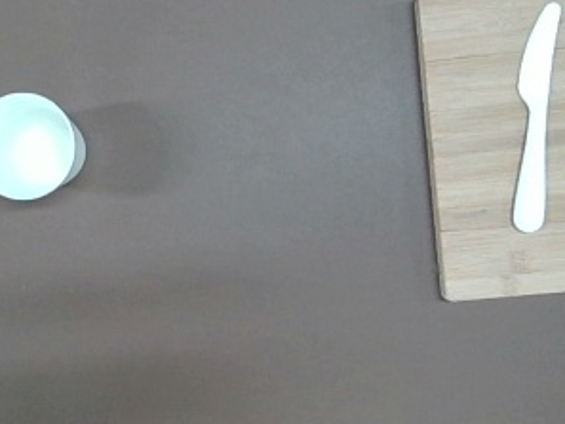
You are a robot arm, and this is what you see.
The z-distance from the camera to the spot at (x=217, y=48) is 0.59 metres.
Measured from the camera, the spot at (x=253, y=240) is 0.60 metres away.
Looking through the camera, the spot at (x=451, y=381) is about 0.61 metres away.
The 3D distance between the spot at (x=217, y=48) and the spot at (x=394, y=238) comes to 0.21 metres.
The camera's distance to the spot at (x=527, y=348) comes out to 0.61 metres.
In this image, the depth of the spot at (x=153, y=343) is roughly 0.60 metres.
